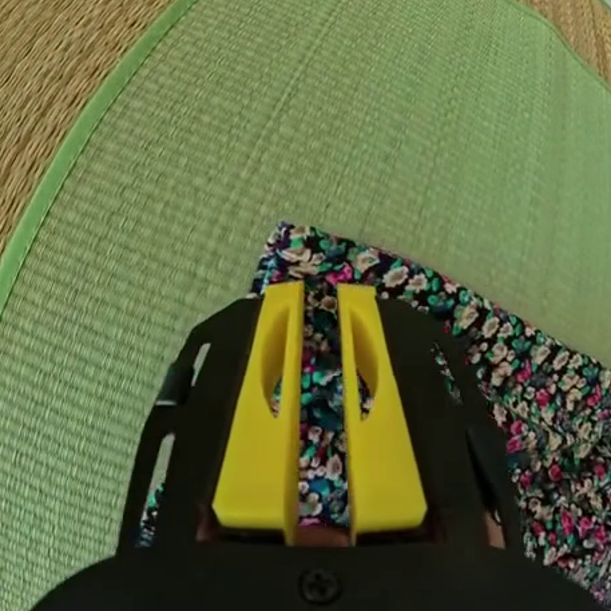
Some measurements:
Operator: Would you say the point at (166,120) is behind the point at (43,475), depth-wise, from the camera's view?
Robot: yes
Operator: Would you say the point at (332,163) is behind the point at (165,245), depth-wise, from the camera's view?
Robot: yes
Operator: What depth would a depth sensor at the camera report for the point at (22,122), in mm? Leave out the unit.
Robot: 168
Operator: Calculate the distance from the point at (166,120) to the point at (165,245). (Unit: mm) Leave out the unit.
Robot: 74
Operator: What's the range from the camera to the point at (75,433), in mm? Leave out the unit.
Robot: 161
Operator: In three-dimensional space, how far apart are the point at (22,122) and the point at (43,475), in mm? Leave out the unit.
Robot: 194
